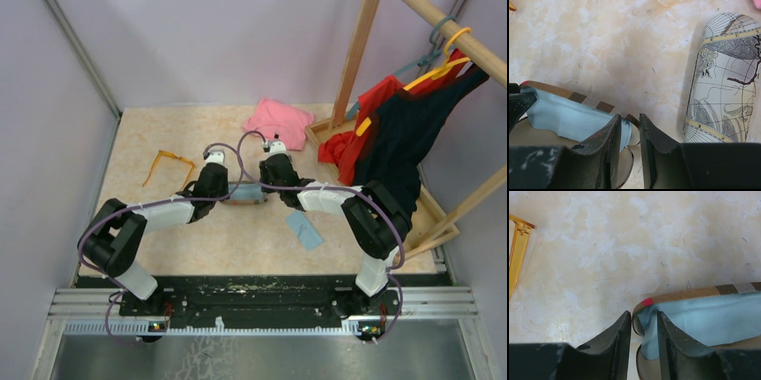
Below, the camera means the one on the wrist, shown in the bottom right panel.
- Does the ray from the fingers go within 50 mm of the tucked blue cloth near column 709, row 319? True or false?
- false
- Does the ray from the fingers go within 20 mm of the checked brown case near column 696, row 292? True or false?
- false
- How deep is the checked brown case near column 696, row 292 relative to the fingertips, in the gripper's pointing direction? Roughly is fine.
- 1 cm more.
